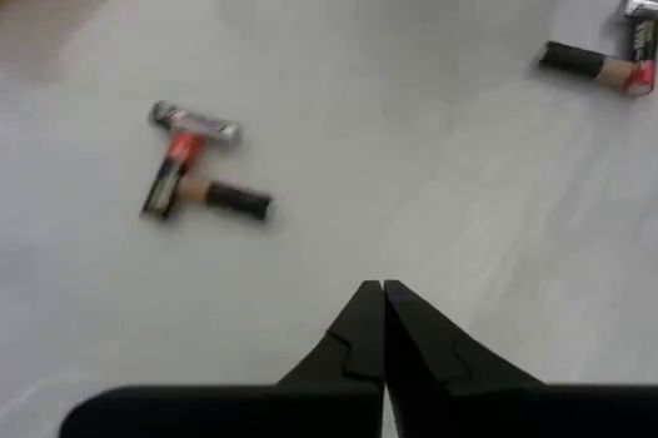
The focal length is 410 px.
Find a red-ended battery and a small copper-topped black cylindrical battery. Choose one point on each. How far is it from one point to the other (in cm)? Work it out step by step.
Red-ended battery: pixel (646, 26), depth ≈ 24.3 cm
Small copper-topped black cylindrical battery: pixel (607, 69), depth ≈ 23.3 cm
Offset across the image ≈ 4.2 cm
Depth offset = 24.3 − 23.3 = 1.0 cm
Straight-line distance = √(offset across the image² + depth offset²) = √(4.2² + 1.0²) = 4.3 cm
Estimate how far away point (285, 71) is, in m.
0.25
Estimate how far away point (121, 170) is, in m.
0.23
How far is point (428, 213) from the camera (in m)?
0.22
